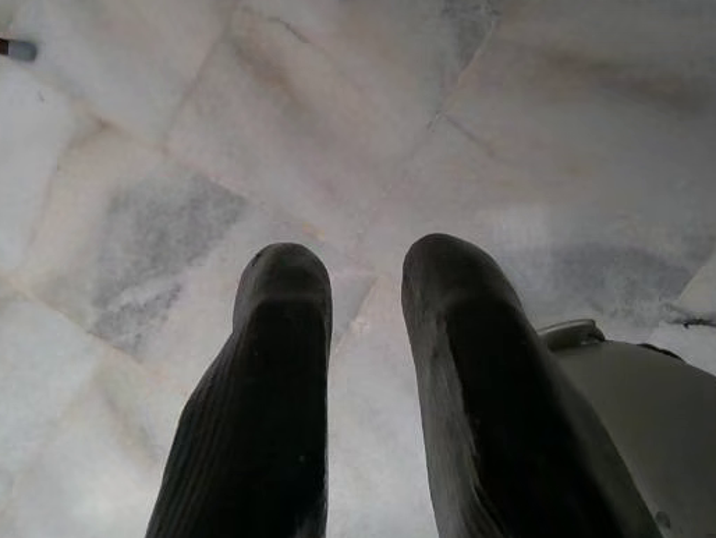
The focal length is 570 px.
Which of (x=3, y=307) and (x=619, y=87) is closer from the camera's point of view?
(x=619, y=87)

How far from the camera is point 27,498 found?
2.407 ft

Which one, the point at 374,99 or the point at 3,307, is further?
the point at 3,307

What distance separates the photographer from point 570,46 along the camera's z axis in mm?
599

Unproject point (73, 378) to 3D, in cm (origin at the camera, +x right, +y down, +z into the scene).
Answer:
(-36.2, 13.9, 71.2)

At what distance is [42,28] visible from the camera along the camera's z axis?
693 mm

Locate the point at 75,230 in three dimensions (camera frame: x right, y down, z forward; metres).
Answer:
(-0.355, -0.048, 0.697)

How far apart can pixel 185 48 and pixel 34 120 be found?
22.6 cm

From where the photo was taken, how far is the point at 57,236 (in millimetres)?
702

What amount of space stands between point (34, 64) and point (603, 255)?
0.72 metres

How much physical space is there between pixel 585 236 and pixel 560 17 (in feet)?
0.76

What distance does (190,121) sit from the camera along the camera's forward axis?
0.66 metres

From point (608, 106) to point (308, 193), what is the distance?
13.02 inches

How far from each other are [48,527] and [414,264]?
32.42 inches

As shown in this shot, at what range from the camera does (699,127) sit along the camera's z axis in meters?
0.59

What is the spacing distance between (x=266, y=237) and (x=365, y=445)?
261 mm

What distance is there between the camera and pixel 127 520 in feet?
2.34

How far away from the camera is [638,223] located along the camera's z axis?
60.3 cm

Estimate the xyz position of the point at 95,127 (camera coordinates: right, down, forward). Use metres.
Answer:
(-0.326, -0.176, 0.683)

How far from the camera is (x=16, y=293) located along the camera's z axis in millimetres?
719
